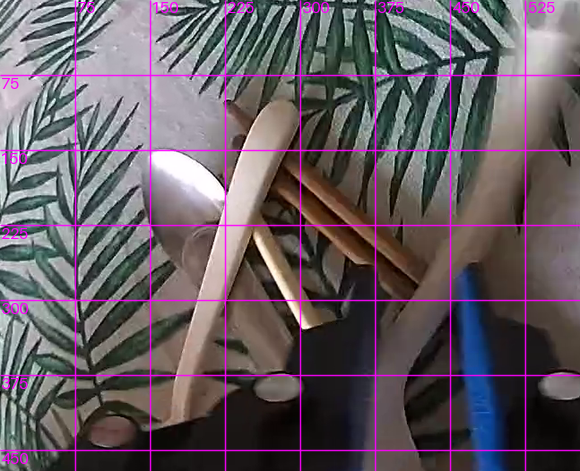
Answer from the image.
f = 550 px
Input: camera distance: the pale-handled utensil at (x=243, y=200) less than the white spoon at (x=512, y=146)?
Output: Nope.
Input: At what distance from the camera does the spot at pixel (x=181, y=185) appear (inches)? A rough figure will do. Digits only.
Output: 7
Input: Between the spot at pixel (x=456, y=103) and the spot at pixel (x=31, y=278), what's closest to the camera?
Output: spot at pixel (x=456, y=103)
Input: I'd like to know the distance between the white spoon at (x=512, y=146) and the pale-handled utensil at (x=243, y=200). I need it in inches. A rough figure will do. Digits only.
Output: 3
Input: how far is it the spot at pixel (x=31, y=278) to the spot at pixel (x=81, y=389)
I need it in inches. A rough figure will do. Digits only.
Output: 2
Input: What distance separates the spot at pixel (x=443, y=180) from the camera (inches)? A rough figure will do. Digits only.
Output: 5
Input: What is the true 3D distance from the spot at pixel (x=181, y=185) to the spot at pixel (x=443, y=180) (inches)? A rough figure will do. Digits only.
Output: 3
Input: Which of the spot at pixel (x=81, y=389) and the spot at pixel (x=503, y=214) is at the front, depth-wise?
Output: spot at pixel (x=503, y=214)
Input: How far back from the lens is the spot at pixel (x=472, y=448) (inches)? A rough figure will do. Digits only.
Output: 5
